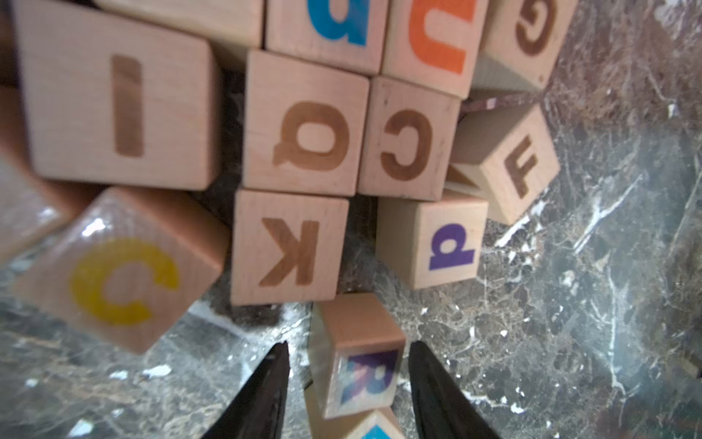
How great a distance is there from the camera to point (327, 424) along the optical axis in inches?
3.81

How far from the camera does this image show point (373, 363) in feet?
0.283

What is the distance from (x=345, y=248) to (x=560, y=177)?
132mm

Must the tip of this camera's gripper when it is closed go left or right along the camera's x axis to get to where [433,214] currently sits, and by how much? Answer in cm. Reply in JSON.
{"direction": "right", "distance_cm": 2.8}

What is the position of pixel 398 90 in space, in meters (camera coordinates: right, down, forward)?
(0.014, -0.031, 0.066)

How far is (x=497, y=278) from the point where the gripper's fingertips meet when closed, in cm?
10.2

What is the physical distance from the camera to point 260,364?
80 mm

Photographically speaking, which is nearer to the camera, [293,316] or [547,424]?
[293,316]

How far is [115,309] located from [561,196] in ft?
0.665

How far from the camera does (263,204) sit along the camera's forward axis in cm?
6.1

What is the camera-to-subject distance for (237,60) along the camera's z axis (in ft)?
0.204

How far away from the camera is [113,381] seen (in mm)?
88

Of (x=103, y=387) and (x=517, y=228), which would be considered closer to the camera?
(x=103, y=387)

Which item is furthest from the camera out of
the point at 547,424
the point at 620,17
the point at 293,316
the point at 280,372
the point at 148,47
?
the point at 547,424

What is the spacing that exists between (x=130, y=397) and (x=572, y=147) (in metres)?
0.235

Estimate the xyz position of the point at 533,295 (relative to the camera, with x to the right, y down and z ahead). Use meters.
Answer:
(0.122, 0.050, 0.159)

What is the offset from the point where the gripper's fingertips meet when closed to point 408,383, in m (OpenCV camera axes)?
(0.035, 0.040, 0.044)

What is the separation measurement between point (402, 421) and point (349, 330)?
0.102 m

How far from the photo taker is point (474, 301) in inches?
5.57

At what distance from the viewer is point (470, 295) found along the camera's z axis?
0.456 feet

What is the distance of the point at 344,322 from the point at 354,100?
7.0cm

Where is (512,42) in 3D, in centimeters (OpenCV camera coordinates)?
(5.1, -4.9, 7.5)

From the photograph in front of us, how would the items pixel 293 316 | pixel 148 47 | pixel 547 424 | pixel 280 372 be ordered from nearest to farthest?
pixel 148 47
pixel 280 372
pixel 293 316
pixel 547 424

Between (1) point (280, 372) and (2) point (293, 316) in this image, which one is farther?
(2) point (293, 316)

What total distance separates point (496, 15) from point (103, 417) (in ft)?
0.597

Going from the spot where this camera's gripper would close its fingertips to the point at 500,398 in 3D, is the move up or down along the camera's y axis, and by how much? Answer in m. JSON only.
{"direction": "down", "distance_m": 0.074}

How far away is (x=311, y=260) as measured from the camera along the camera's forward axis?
0.069m
